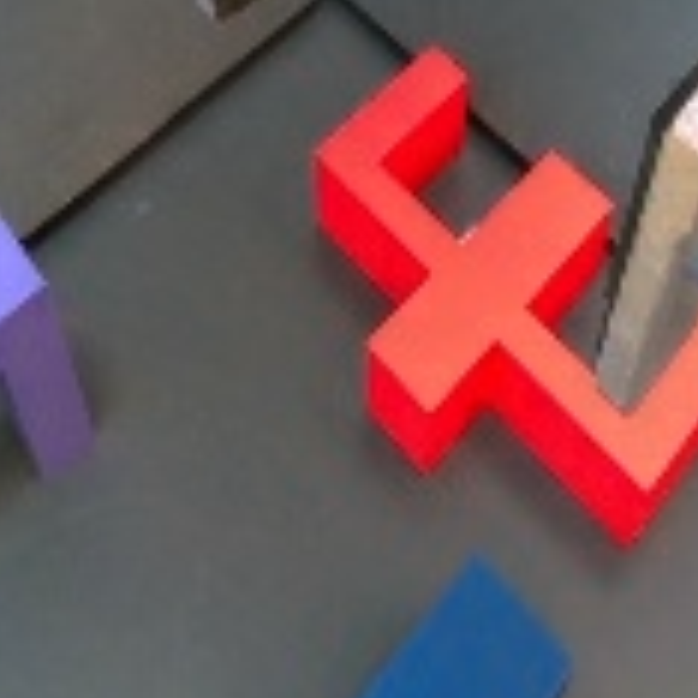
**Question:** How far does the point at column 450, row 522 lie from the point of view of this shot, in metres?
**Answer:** 0.320 metres.

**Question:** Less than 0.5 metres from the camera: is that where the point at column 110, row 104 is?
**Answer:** Yes.

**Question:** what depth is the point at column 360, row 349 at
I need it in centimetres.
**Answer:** 35.3 centimetres.

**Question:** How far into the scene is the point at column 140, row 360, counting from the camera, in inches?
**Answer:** 13.8 inches.

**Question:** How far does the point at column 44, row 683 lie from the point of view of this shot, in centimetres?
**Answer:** 29.6 centimetres.

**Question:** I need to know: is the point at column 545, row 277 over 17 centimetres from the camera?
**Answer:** Yes.

